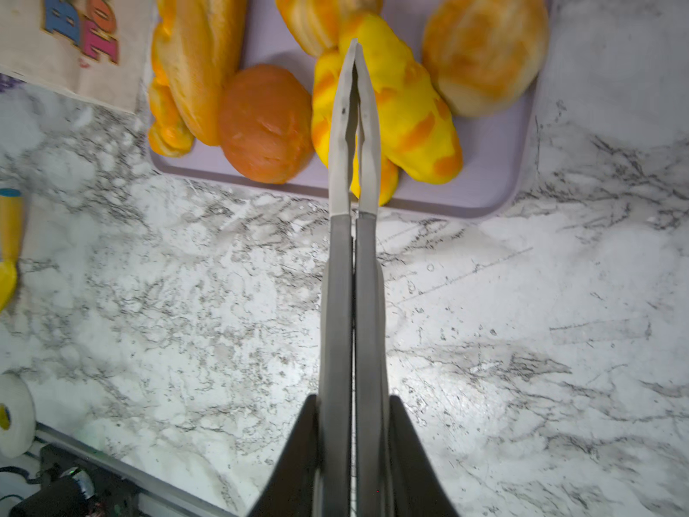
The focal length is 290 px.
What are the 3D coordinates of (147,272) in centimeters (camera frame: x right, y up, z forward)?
(-23.9, -1.5, 36.5)

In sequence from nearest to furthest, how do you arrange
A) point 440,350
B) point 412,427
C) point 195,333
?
point 412,427
point 440,350
point 195,333

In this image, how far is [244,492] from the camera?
32.6 cm

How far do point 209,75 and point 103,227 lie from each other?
0.26 metres

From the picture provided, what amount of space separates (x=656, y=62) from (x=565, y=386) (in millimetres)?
212

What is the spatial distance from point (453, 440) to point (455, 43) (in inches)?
10.85

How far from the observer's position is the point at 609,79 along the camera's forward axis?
184 millimetres

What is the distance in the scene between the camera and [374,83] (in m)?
0.18

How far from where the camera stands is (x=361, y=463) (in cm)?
7.5

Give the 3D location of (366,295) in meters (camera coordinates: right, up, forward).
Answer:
(0.007, -0.011, 0.091)

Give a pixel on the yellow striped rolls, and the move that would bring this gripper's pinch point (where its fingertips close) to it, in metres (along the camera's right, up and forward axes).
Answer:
(413, 112), offset (0.041, 0.136, 0.086)

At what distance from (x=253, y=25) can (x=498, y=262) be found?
30.8 centimetres

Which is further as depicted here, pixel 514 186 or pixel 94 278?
pixel 94 278

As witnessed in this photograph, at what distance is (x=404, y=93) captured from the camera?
0.18 meters

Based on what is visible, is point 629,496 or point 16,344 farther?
point 16,344

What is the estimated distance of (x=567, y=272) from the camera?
0.20 metres

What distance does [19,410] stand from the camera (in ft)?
1.57

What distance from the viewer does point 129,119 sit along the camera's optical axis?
36.3 cm
